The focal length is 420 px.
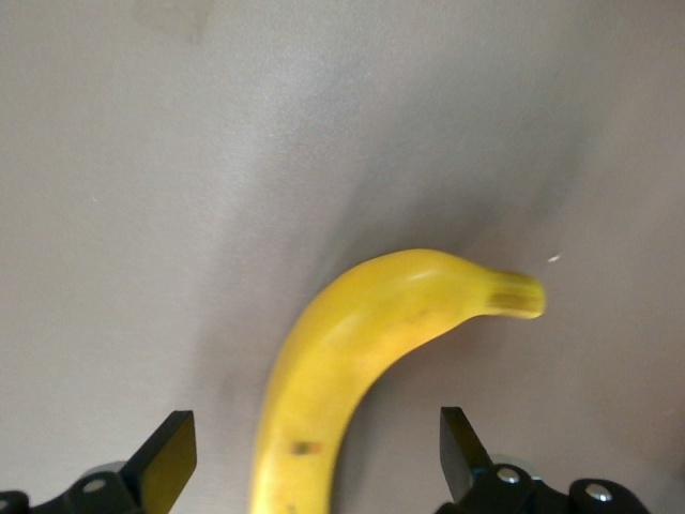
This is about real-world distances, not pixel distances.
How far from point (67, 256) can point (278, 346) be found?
0.097 m

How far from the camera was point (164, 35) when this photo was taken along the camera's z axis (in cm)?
16.2

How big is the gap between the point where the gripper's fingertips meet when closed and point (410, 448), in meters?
0.057

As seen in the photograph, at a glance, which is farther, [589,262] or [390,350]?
[589,262]

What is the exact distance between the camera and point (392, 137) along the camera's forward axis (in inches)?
6.73

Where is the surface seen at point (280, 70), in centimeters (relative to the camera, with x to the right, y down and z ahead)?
(-2.6, -7.7, 16.5)

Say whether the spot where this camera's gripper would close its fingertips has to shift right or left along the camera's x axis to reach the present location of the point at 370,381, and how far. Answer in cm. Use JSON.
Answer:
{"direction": "right", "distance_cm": 2.0}

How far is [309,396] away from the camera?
15.1 cm

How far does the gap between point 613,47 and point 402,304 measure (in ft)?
0.449

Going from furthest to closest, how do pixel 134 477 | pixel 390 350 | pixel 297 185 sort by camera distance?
1. pixel 297 185
2. pixel 390 350
3. pixel 134 477

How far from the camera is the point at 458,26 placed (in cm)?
16.5

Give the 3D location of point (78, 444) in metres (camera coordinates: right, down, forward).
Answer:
(-0.123, 0.084, 0.189)

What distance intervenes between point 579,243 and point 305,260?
12.0 cm

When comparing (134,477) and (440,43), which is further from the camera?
(440,43)

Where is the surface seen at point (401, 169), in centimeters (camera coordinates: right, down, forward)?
(2.3, -3.8, 17.3)

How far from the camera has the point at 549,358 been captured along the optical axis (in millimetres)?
189

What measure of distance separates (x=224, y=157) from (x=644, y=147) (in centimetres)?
17.7

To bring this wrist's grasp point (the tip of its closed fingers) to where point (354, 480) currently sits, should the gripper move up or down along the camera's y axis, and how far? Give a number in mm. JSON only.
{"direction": "down", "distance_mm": 42}

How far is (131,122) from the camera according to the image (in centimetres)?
16.7

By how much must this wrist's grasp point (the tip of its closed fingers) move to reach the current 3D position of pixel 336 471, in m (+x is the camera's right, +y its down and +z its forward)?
(0.006, 0.037, 0.031)

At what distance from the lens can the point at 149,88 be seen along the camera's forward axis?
0.541 ft

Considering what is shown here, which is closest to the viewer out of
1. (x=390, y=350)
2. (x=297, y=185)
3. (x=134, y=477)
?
(x=134, y=477)

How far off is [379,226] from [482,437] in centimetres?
11.1

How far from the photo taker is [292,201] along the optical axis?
0.174m

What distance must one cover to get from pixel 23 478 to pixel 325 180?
19.5 centimetres

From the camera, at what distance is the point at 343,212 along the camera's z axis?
17.5 centimetres

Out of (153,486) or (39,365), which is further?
(39,365)
